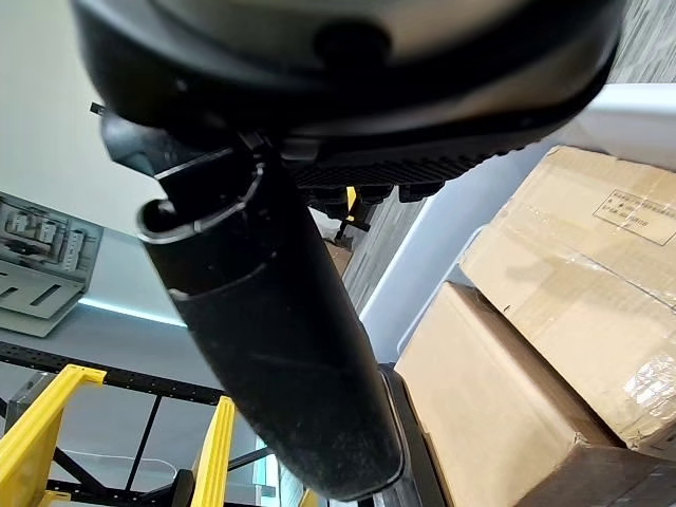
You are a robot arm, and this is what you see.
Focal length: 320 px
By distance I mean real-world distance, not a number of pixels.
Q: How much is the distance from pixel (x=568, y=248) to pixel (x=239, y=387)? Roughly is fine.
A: 35 cm
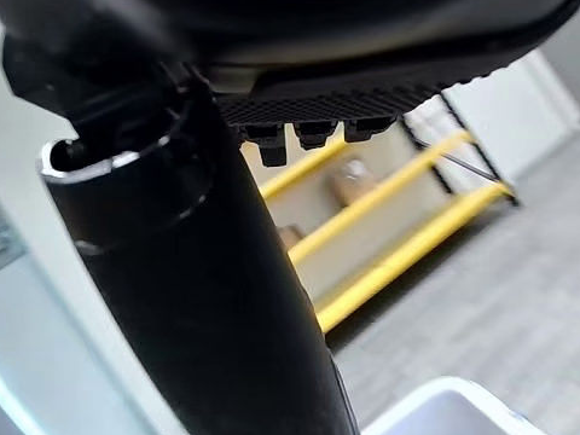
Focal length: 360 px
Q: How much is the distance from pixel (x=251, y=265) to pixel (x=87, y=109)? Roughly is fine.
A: 4 cm
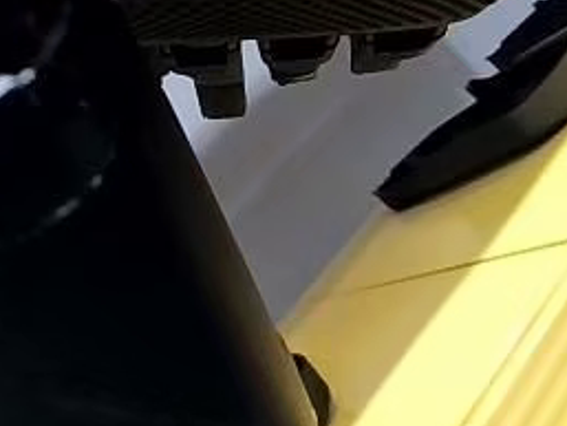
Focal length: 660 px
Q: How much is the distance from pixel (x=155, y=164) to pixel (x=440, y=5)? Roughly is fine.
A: 4 cm
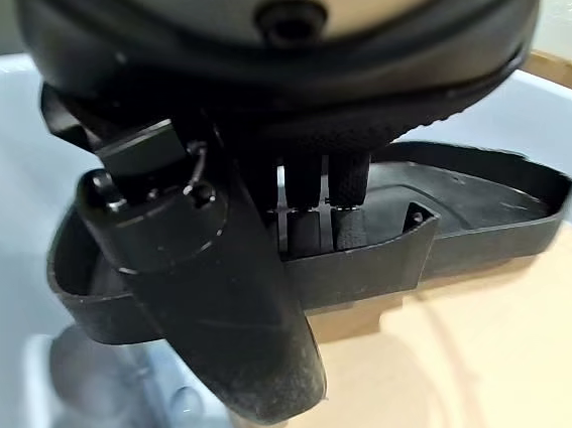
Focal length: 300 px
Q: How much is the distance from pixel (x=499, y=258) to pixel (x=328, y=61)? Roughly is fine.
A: 11 cm
